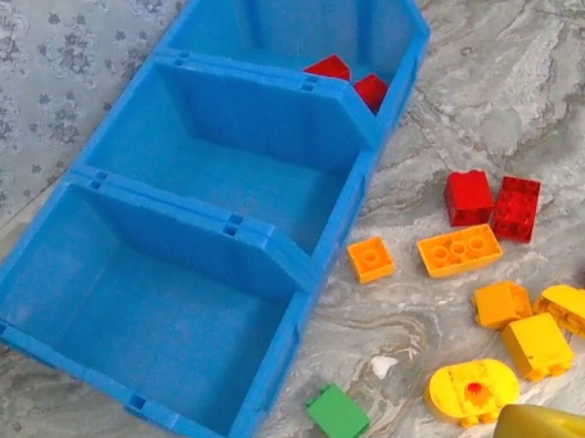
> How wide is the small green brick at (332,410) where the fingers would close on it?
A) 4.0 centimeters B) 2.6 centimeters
A
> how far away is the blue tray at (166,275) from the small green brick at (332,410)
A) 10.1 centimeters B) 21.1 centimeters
B
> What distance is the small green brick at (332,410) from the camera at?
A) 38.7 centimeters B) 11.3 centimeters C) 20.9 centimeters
A
